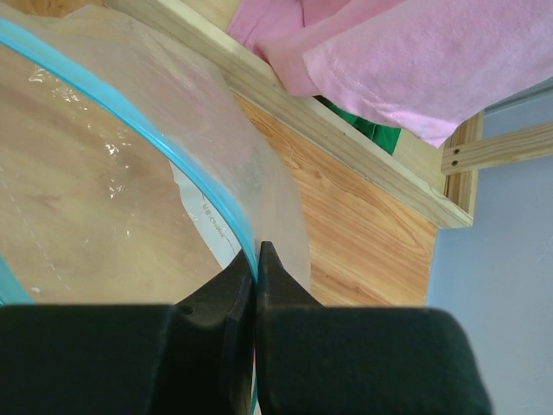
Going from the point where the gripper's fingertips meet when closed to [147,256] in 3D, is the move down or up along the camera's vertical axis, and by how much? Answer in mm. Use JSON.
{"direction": "down", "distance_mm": 27}

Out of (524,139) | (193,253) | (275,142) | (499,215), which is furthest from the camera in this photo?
(499,215)

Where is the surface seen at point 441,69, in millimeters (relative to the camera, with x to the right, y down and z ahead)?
(87, -71, 173)

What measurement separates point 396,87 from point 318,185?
0.246m

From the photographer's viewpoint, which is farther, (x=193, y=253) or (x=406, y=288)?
(x=406, y=288)

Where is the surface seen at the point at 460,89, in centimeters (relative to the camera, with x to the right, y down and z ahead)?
(10.3, -6.4, 18.5)

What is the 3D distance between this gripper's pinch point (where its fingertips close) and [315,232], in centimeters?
27.8

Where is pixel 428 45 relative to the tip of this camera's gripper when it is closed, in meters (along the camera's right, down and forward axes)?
(0.083, -0.099, 0.017)

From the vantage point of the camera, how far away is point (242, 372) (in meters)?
0.066

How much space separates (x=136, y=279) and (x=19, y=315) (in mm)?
290

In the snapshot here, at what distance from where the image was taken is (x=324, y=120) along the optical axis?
383mm

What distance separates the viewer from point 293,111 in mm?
384

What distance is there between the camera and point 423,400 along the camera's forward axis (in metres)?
0.028

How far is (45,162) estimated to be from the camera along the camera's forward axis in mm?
273

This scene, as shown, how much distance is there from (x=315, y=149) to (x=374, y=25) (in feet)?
0.838

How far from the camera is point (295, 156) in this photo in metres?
0.417

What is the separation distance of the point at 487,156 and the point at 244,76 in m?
0.411

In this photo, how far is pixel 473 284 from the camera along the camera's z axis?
1.771ft

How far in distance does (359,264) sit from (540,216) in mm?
302

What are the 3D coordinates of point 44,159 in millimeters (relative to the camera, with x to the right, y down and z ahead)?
(-188, -38, 273)

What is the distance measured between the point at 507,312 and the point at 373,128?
0.336 metres

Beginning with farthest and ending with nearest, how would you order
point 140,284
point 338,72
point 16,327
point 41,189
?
point 140,284, point 41,189, point 338,72, point 16,327

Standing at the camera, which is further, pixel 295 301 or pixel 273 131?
pixel 273 131

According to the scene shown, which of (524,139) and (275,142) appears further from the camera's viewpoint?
(524,139)

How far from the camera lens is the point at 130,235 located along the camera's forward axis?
30.2cm

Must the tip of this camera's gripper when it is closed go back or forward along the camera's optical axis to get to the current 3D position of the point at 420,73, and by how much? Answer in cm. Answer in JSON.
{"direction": "forward", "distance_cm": 2.9}

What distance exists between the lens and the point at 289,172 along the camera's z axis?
0.409 metres
